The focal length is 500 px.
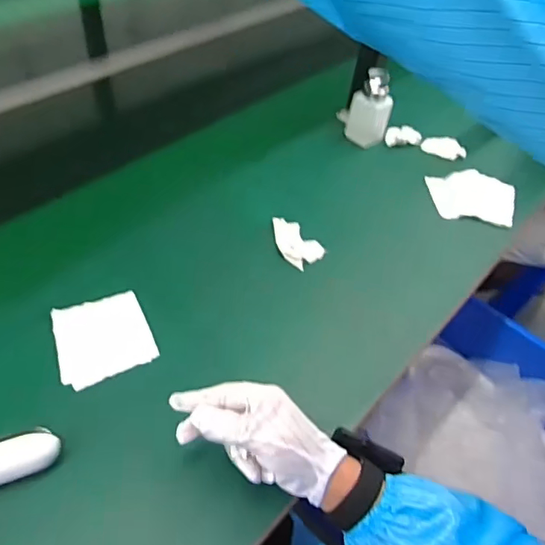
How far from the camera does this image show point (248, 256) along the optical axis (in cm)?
68.7

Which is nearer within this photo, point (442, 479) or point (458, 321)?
point (442, 479)

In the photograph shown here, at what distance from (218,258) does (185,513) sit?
31.9 cm

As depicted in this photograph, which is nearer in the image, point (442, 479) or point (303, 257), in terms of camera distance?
point (303, 257)

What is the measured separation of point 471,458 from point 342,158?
25.78 inches

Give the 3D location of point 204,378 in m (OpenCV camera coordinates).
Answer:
(-0.075, 0.118, 0.557)

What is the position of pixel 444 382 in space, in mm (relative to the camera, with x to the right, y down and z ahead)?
(406, 260, 1183)

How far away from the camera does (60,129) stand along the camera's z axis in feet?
5.21

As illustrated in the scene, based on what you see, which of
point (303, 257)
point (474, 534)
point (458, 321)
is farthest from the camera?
point (458, 321)

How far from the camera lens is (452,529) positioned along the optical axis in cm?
40.6

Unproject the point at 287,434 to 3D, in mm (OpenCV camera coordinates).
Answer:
(13, 137, 425)

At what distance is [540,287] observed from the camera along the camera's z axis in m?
1.25

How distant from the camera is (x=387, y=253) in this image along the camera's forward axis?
0.71 metres

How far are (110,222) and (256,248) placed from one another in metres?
0.20

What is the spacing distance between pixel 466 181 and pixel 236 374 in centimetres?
51.5

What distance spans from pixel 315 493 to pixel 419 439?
748mm

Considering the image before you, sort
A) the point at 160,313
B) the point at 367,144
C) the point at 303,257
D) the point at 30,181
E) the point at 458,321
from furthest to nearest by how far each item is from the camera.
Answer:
the point at 30,181, the point at 458,321, the point at 367,144, the point at 303,257, the point at 160,313

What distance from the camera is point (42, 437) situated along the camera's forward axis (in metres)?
0.46

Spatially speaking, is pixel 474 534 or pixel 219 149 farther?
pixel 219 149

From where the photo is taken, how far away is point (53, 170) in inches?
64.33

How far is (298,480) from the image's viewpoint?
0.43 m

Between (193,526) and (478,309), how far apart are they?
39.27 inches

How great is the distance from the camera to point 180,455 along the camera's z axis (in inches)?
19.57
